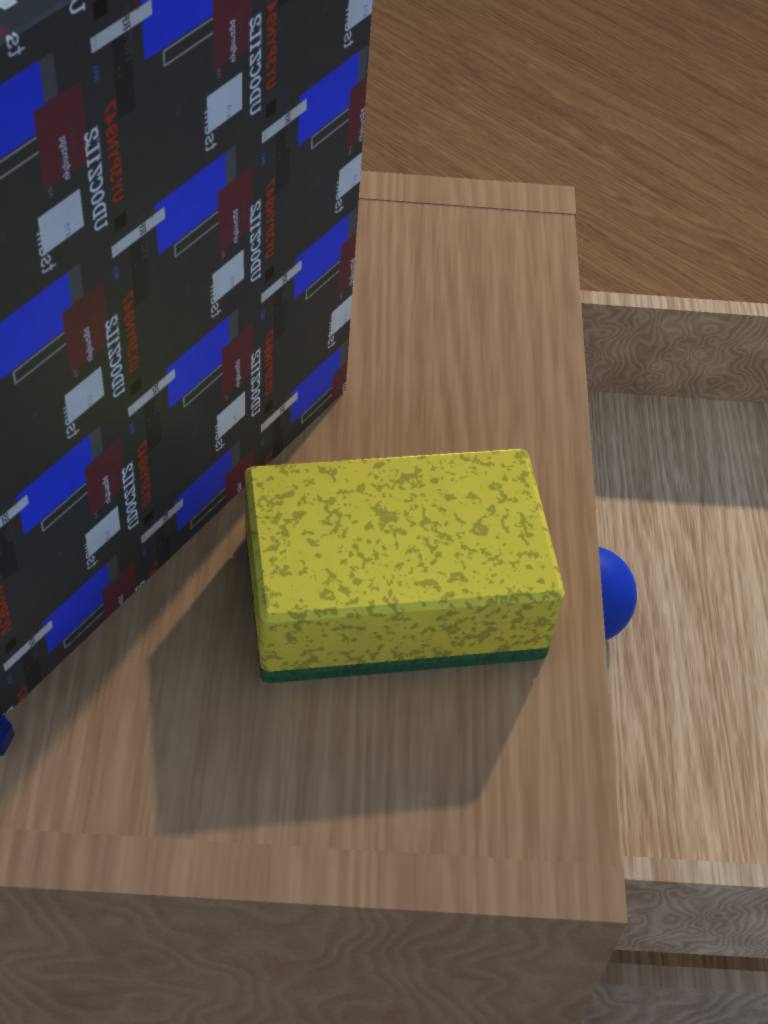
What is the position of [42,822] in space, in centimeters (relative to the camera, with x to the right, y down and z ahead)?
(-10.1, 9.2, 43.7)

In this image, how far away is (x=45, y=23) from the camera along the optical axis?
0.314 meters

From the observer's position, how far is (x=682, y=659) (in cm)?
59.2

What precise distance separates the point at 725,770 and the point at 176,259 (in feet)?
0.971

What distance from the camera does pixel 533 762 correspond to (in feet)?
1.510

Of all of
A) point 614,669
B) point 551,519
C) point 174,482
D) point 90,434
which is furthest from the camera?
point 614,669

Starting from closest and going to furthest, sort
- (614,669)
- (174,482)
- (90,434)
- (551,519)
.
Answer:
1. (90,434)
2. (174,482)
3. (551,519)
4. (614,669)

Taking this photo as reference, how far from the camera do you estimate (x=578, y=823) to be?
44.8cm

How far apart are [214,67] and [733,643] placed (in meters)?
0.334

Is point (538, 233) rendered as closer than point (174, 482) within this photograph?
No

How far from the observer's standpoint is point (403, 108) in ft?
9.686

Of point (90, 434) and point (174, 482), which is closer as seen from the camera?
point (90, 434)

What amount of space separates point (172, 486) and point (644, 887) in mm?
200

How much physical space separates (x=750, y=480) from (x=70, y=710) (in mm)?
332

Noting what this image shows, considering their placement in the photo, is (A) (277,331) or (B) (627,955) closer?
(A) (277,331)

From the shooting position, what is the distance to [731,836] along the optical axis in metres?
0.545

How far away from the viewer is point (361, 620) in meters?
0.449

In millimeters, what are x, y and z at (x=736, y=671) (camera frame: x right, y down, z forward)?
(141, 64, 590)

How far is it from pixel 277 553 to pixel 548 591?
8.4cm

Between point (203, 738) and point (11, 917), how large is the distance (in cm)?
7.7

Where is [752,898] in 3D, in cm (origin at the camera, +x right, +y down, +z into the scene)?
(12.0, 12.6, 48.1)

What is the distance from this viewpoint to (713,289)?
2684 millimetres

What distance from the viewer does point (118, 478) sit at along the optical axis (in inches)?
17.34
